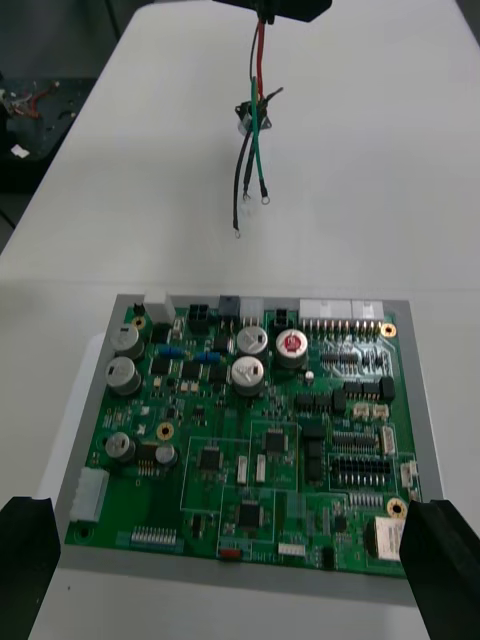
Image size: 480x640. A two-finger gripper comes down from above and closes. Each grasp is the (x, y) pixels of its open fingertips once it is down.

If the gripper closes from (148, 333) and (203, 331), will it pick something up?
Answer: No

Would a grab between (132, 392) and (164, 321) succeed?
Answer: No

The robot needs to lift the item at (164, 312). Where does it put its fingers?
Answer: [[146, 343], [176, 281]]

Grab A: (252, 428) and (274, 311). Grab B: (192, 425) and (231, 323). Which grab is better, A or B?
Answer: A

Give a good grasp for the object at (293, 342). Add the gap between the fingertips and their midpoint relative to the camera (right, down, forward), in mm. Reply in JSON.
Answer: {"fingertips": [[215, 369], [326, 363]], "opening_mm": 63, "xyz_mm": [20, 26, 225]}

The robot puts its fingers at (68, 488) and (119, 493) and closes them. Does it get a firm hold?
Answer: Yes

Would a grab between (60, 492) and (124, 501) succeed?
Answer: Yes

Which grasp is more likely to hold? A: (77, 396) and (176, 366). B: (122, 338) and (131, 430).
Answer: A

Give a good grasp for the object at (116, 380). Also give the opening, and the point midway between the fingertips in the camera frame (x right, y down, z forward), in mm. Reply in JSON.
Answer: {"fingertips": [[98, 403], [153, 358]], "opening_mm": 40, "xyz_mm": [-63, 35, 229]}

